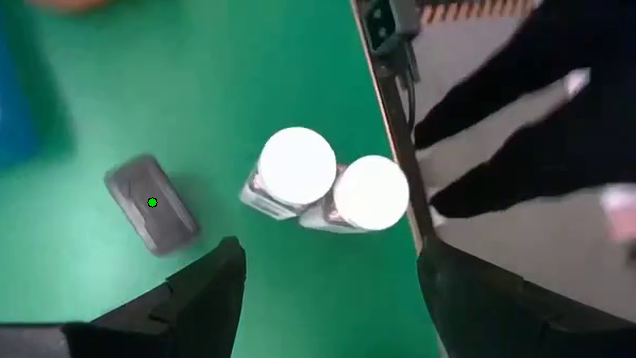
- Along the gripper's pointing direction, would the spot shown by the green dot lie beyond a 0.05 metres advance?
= yes
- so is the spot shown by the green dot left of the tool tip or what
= yes
